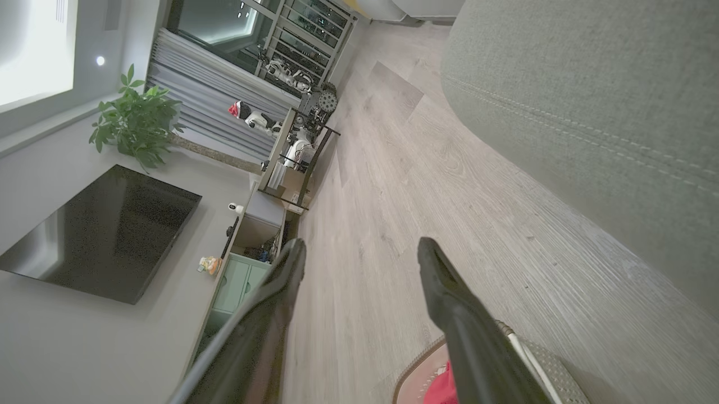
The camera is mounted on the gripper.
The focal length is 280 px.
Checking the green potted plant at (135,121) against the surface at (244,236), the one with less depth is the surface at (244,236).
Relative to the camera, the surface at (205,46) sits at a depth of 11.8 feet.
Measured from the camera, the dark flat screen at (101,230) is 6.6 feet away.
